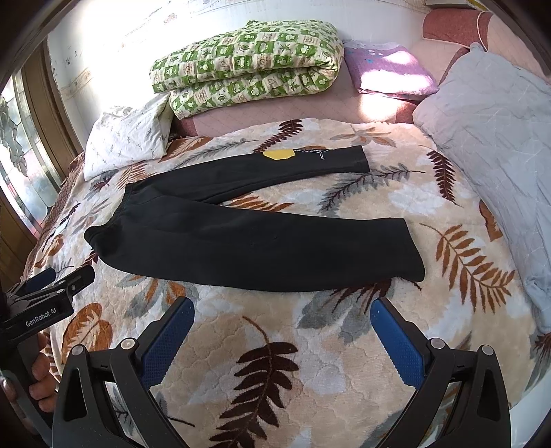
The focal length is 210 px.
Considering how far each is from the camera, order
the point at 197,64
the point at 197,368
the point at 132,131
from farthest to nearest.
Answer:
the point at 132,131 > the point at 197,64 > the point at 197,368

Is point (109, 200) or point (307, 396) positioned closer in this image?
point (307, 396)

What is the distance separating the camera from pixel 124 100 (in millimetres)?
571

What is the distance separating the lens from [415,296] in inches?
7.68

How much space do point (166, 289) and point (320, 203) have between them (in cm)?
25.6

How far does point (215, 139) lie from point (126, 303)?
1.659 feet

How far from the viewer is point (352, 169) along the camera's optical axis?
354 mm

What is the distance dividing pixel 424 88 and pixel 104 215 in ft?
2.94

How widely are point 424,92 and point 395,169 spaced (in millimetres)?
326

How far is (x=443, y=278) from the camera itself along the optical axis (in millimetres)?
201

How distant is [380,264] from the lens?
22.3 cm

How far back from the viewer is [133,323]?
0.689ft

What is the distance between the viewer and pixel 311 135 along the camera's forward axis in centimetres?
49.0

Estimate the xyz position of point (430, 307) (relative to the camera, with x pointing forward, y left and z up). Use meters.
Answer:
(0.181, -0.164, -0.077)

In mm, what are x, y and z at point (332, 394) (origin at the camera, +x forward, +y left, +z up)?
(148, -46, -140)

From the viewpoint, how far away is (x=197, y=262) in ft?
0.84

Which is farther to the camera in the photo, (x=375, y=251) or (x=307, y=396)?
(x=375, y=251)

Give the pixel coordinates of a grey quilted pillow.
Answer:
(499, 138)
